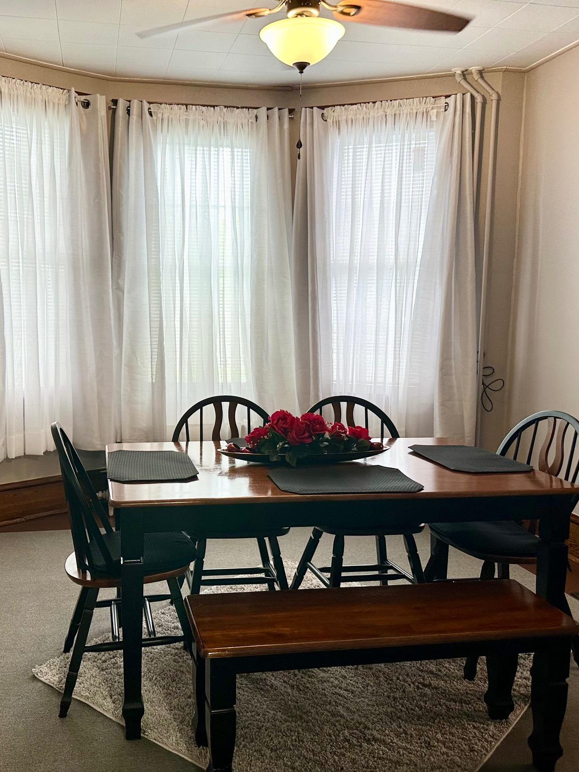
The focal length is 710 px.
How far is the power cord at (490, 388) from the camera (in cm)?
444.0
